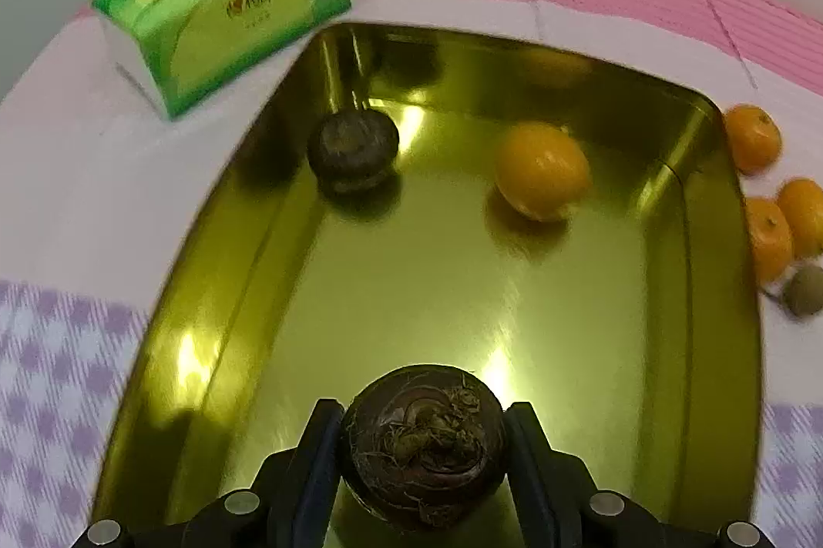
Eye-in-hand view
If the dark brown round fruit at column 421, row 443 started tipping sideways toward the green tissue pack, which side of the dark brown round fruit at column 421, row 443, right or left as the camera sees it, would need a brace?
left
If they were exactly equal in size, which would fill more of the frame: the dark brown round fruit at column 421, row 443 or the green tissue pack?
the dark brown round fruit
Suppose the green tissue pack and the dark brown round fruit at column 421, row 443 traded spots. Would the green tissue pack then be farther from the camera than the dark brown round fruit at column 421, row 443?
no
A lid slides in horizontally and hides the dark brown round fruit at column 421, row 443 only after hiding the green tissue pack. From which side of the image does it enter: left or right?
left
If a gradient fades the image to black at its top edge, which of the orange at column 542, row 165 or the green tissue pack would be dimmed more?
the green tissue pack
